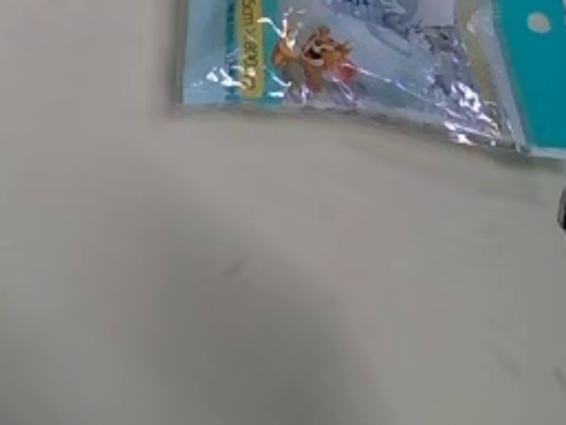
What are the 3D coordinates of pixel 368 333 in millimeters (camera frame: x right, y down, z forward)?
(15, 21, 158)

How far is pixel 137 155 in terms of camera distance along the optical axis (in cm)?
16.2

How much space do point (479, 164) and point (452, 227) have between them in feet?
0.070

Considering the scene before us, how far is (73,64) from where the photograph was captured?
16.7 centimetres

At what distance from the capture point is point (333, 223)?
170 millimetres

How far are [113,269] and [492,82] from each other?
97mm

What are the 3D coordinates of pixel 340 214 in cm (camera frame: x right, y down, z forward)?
(1.1, 0.0, 17.2)

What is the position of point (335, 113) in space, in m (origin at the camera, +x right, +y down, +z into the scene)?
(0.011, -0.021, 0.188)

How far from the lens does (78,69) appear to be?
168mm

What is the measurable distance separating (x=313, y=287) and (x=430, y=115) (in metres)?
0.053

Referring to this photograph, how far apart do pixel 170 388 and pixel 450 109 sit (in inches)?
3.58

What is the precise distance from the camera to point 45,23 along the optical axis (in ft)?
0.559

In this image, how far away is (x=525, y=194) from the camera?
195 mm

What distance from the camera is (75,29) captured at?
17.3cm

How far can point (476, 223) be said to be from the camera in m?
0.185

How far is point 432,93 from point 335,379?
71 millimetres

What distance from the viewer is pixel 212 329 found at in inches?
5.77
